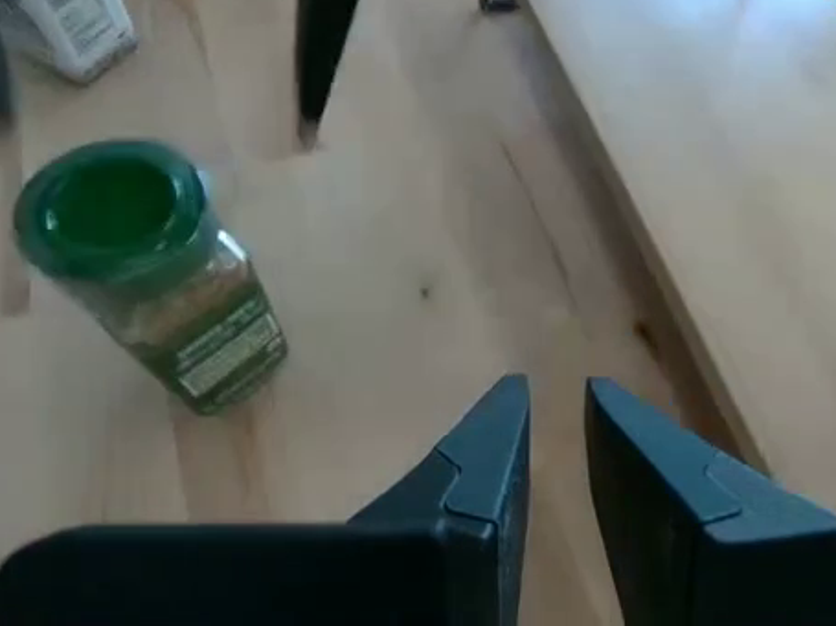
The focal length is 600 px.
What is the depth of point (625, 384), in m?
0.27
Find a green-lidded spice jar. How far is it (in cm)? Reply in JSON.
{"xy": [122, 234], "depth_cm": 15.7}
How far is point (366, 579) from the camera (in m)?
0.04
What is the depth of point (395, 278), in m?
0.27
